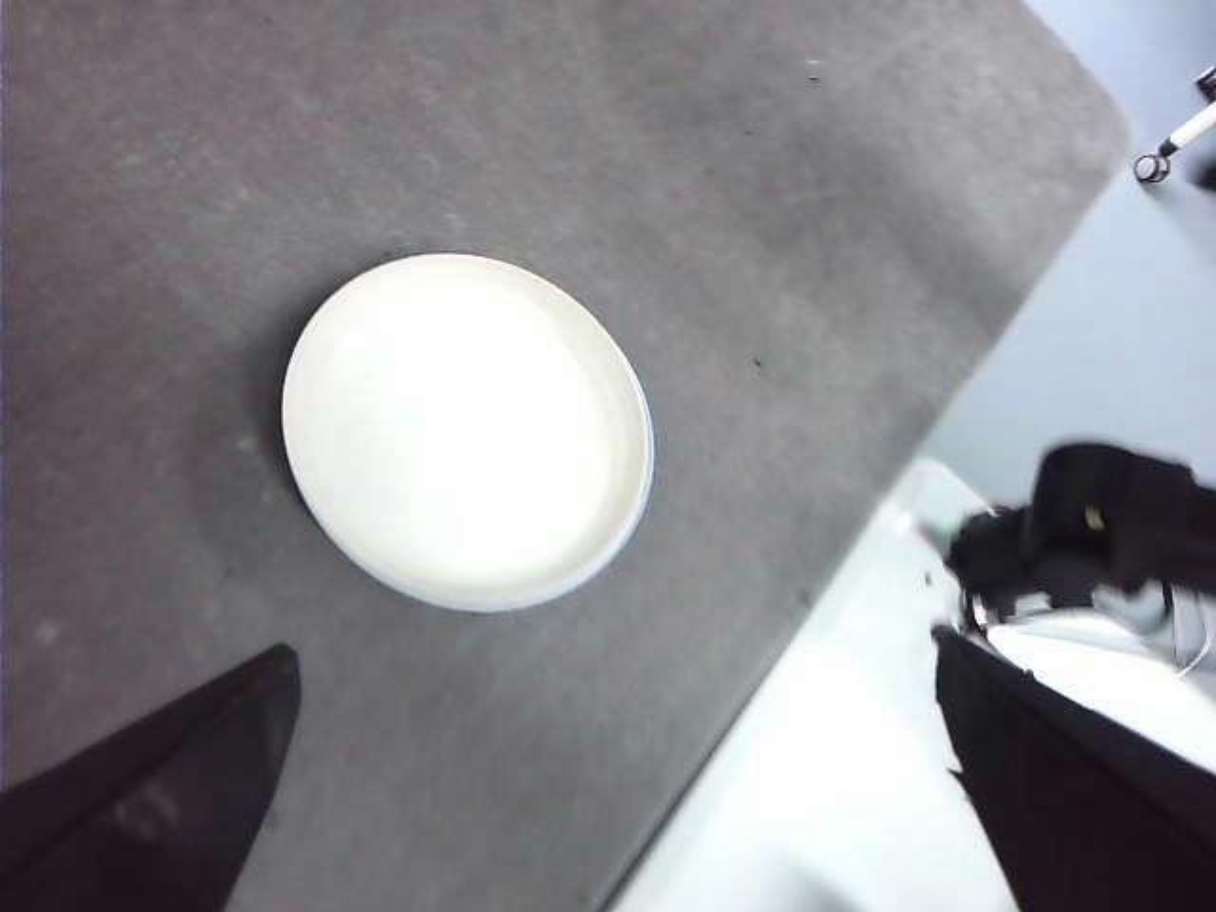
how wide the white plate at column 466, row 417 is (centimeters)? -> 21
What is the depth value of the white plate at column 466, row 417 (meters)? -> 0.49
